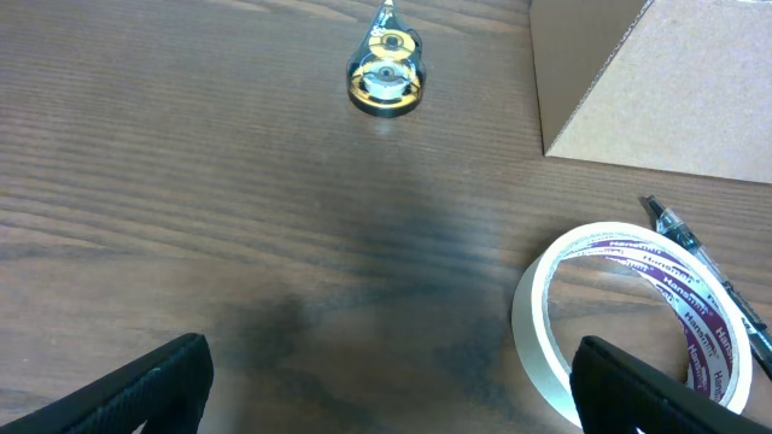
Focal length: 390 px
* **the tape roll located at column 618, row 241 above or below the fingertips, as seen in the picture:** Above
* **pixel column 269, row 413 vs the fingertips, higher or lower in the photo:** Lower
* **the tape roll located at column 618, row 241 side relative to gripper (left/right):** Right
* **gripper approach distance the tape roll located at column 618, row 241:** 0.09 m
